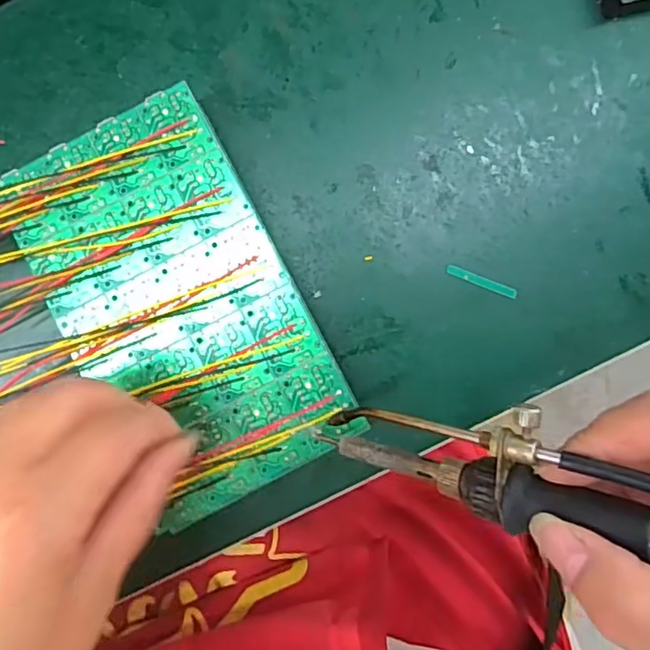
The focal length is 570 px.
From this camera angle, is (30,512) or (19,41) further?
(19,41)

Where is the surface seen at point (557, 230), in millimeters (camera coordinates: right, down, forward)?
(115, -50, 291)

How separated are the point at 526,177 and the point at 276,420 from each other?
17.1cm

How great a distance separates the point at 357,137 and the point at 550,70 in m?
0.11

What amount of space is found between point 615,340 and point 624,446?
0.13 m

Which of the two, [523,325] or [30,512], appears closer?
[30,512]

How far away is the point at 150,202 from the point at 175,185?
0.045 ft

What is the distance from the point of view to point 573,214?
291 mm

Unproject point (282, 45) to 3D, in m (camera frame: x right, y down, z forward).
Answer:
(-0.023, -0.146, 0.278)

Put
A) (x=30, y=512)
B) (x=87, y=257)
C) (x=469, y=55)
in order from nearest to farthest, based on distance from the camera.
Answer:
1. (x=30, y=512)
2. (x=87, y=257)
3. (x=469, y=55)

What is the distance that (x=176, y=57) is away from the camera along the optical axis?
27.6 cm

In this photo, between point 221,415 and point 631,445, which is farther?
point 221,415

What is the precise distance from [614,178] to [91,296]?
0.26m

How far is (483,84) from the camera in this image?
283 mm

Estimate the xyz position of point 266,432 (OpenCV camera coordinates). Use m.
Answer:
(-0.027, 0.045, 0.262)

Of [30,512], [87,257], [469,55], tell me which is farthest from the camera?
[469,55]

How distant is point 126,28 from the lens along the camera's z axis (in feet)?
0.90

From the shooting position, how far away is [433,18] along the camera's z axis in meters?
0.28

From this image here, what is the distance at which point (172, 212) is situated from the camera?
25.4 centimetres

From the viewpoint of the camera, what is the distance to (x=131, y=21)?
0.902ft

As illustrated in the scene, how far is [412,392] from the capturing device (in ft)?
0.96

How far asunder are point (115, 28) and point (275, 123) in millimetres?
100

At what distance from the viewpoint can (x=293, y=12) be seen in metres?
0.28
